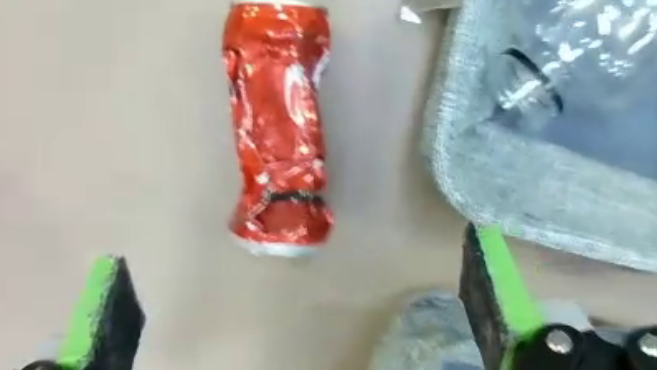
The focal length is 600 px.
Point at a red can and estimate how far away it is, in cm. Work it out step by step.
Pixel: (276, 40)
Endpoints: (234, 127), (320, 126)
Span in the image = √((320 - 234)² + (127 - 126)²) = 86 px
True span ≈ 4.2 cm
Distance from the camera = focal length · true span / span in the image = 600 · 4.2 / 86 = 29.3 cm
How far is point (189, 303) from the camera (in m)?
0.33
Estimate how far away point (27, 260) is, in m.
0.34
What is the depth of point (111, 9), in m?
0.34
